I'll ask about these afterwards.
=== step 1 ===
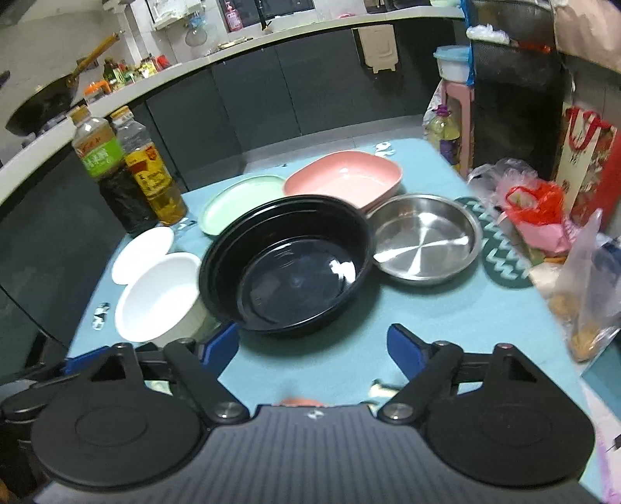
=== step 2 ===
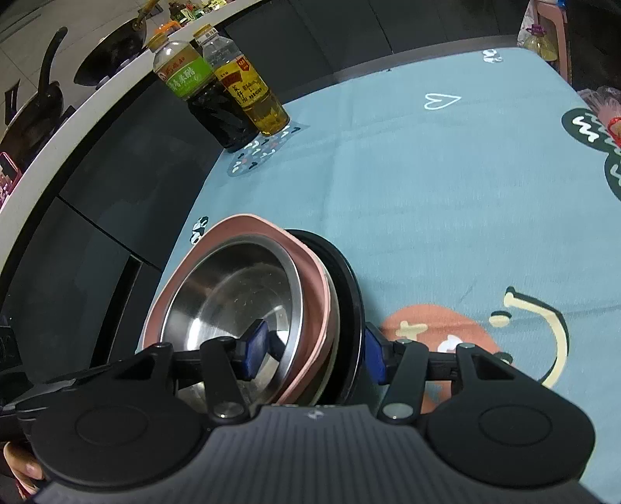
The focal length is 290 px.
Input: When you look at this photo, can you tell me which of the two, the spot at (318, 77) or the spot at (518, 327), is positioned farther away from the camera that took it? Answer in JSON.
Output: {"answer": "spot at (318, 77)"}
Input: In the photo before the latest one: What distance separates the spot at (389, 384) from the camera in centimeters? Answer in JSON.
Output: {"answer_cm": 20.3}
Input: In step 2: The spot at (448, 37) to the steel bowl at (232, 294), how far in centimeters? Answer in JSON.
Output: {"answer_cm": 180.0}
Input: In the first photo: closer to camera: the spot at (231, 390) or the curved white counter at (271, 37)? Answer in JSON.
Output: {"answer": "spot at (231, 390)"}
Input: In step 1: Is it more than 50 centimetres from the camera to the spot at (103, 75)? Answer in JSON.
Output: {"answer": true}
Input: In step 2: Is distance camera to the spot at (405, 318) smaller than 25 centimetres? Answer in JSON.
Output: {"answer": true}
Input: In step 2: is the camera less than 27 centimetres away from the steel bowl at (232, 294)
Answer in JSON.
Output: {"answer": true}
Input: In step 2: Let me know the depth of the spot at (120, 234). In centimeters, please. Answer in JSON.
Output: {"answer_cm": 44.4}
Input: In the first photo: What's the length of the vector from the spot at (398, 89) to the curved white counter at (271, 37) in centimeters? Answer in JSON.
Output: {"answer_cm": 80.4}
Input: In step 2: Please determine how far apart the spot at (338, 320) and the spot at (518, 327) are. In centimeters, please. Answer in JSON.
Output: {"answer_cm": 12.5}
